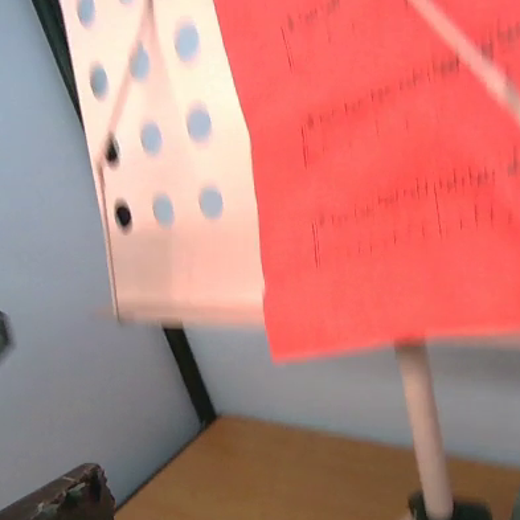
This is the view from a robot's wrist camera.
Q: Sideways adjustment for the red paper sheet-music page?
[A] left: 4.1 cm [B] right: 4.1 cm
A: [B]
Q: how far till the fingertips are even with the red paper sheet-music page
[A] 25.6 cm [B] 49.0 cm [C] 13.4 cm
A: [C]
Q: What vertical jog, in the gripper's own frame, puts the fingertips in line with the red paper sheet-music page, in cm?
A: Up: 1.0 cm
